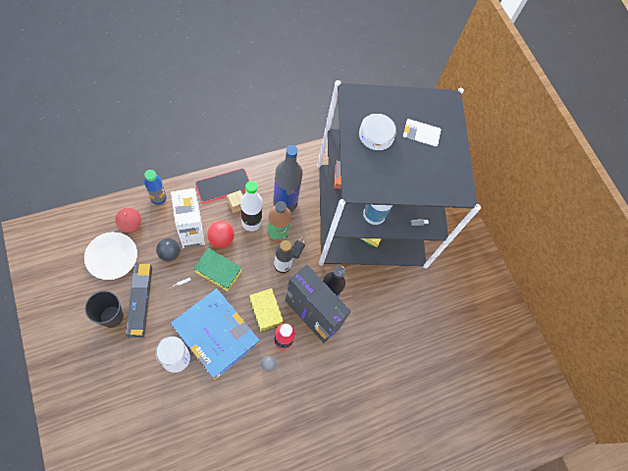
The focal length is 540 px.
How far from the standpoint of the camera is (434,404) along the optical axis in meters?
1.468

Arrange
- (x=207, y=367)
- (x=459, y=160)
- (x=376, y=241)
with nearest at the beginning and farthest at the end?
(x=459, y=160) < (x=207, y=367) < (x=376, y=241)

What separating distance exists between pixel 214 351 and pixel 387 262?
564 mm

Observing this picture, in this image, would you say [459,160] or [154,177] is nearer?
[459,160]

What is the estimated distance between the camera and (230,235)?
153.4 centimetres

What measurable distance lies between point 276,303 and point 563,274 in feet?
2.521

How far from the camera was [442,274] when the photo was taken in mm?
1621

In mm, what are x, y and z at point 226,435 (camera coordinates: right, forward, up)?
(-226, 1383, -513)

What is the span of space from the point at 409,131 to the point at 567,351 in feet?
2.499

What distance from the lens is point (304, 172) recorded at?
5.600 feet

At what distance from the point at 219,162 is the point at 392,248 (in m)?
1.275

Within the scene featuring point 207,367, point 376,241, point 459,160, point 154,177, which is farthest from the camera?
point 376,241

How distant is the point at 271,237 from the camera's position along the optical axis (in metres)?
1.590

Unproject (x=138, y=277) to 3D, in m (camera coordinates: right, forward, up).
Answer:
(-0.482, 1.481, -0.115)

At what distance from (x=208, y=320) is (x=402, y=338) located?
1.794ft

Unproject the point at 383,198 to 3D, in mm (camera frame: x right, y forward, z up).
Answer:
(158, 1231, 84)

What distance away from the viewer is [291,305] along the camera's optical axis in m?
1.508

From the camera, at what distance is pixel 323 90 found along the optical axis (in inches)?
112.25

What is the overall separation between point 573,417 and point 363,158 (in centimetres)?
94.3

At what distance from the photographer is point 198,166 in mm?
2598

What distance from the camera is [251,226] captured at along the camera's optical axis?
62.02 inches

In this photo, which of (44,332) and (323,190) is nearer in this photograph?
(44,332)
